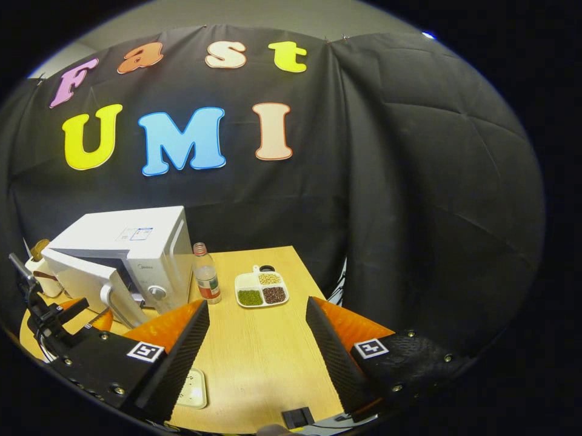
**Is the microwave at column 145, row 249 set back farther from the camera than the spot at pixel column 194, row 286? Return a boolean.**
False

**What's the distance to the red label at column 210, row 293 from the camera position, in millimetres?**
About 446 millimetres.

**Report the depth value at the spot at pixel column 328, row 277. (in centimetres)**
It's 111.7 centimetres away.

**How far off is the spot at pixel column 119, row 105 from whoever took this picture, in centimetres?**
It's about 41.5 centimetres away.

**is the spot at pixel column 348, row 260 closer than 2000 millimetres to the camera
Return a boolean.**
True

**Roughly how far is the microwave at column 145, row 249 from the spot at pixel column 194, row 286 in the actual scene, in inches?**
~11.1 inches

